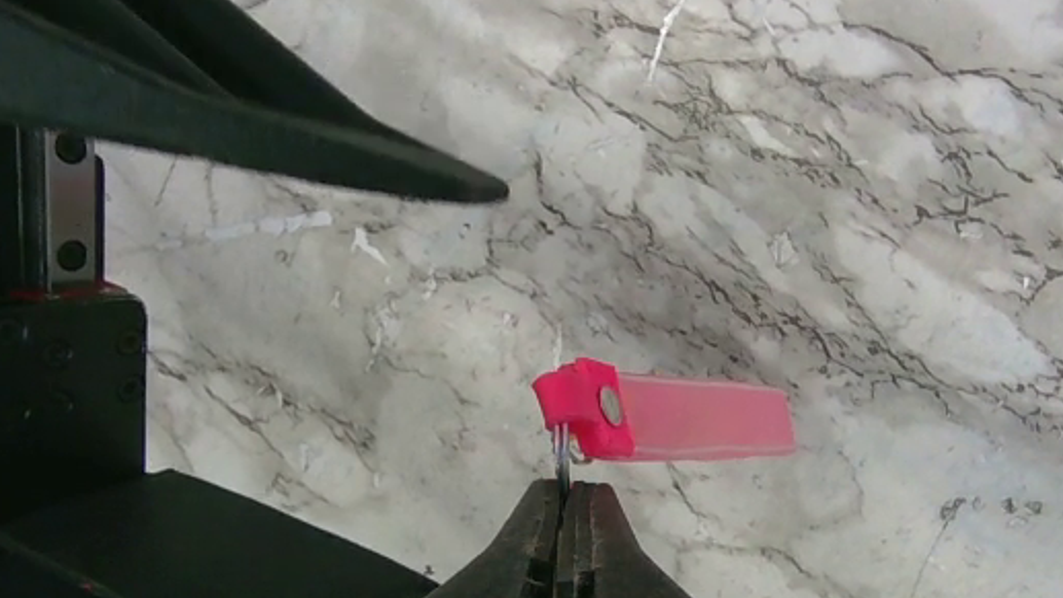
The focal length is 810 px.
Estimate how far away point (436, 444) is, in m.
0.314
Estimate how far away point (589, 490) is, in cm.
13.6
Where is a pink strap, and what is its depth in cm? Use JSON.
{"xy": [624, 416], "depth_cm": 14.9}
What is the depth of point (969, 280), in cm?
24.6
